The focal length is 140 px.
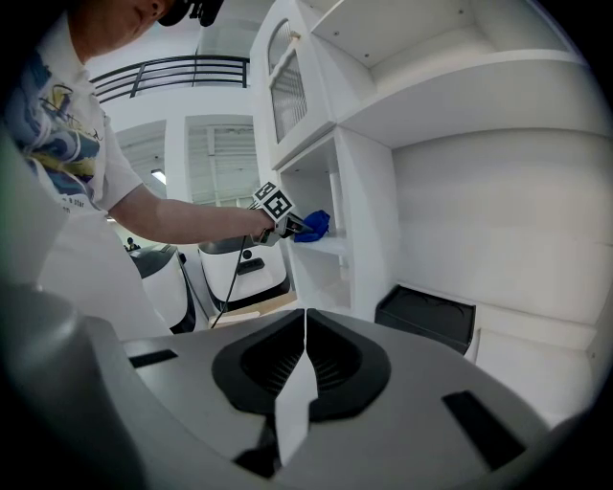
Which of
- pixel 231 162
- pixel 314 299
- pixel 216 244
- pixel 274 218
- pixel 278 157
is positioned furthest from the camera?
pixel 231 162

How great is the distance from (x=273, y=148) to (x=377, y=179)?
337 millimetres

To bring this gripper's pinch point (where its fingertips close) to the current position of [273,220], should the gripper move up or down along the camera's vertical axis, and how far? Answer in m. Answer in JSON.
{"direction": "up", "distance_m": 0.105}

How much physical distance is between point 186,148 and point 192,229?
1.696 m

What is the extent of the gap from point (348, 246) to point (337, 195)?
360 mm

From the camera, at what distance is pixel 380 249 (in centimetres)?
33.6

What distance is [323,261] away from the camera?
0.587m

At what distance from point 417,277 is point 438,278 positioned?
0.064 meters

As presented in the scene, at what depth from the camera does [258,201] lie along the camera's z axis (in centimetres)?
32.5

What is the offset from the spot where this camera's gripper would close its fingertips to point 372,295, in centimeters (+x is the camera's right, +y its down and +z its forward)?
(17.2, 8.5, 23.4)

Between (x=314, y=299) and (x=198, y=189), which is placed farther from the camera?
(x=198, y=189)

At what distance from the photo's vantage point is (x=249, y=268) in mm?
799

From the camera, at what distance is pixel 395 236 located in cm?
37.5

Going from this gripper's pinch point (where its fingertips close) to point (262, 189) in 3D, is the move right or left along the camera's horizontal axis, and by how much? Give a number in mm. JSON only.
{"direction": "left", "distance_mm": 104}

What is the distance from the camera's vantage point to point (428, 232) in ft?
1.083

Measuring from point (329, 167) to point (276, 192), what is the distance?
24.9 centimetres

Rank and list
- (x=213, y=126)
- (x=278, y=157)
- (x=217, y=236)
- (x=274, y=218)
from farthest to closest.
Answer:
(x=213, y=126)
(x=278, y=157)
(x=274, y=218)
(x=217, y=236)

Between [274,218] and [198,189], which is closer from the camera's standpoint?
[274,218]

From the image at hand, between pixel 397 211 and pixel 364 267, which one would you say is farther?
pixel 397 211

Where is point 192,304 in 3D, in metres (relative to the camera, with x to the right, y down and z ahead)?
(-0.703, 0.392, 0.714)

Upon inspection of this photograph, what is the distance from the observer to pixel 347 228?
276mm

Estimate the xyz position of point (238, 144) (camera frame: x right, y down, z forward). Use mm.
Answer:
(-1217, -1703, 2123)

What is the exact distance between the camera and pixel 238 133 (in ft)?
6.143

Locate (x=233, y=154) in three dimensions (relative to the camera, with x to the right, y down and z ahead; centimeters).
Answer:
(-141.9, -165.7, 235.8)

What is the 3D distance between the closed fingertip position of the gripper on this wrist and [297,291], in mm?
472

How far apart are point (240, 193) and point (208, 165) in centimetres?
107.0

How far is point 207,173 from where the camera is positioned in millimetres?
2574
